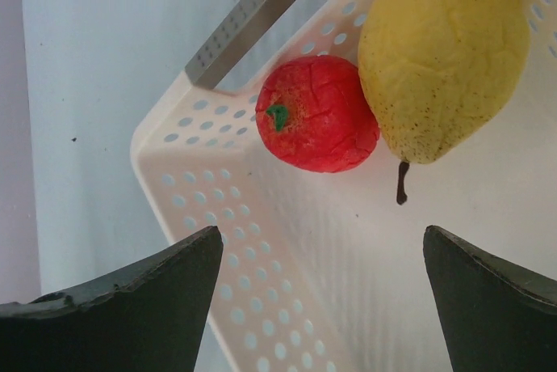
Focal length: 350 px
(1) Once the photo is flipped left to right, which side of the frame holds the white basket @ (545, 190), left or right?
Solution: Left
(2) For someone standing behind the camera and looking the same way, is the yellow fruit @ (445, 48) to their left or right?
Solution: Right
